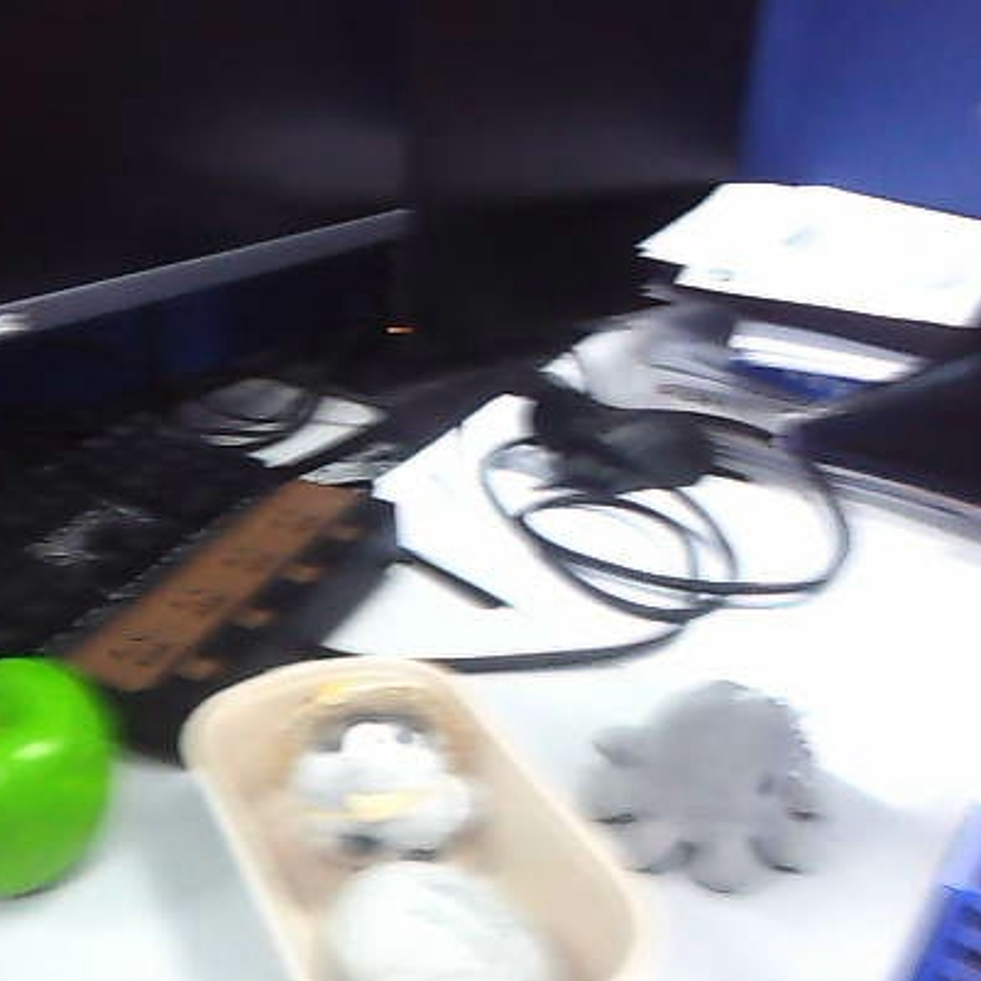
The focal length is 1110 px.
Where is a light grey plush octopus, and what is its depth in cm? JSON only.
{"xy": [705, 779], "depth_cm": 41.4}
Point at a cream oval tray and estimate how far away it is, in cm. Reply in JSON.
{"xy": [603, 879], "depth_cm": 35.9}
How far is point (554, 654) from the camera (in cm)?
53.5
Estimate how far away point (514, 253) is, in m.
0.81
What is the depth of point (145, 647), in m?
0.48
